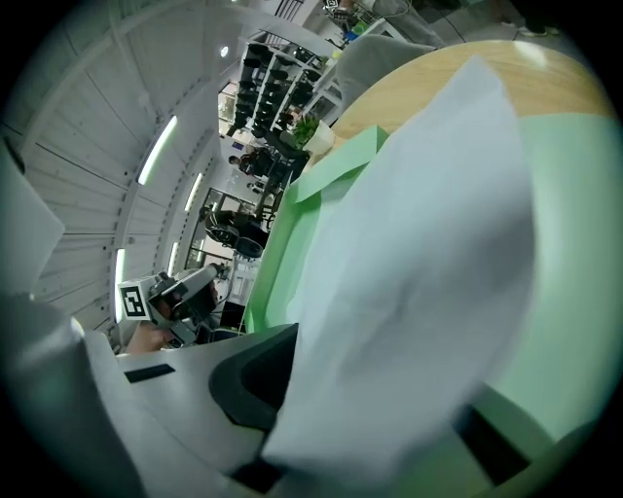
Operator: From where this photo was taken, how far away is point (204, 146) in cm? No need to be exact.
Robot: 311 centimeters
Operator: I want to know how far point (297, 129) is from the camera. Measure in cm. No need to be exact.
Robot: 25 centimeters
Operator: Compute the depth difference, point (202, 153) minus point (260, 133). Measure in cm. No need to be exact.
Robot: 172 centimeters
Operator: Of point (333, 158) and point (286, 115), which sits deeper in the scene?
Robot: point (286, 115)
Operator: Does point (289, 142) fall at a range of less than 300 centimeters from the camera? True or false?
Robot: true
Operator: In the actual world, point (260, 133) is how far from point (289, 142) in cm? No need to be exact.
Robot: 49 centimeters
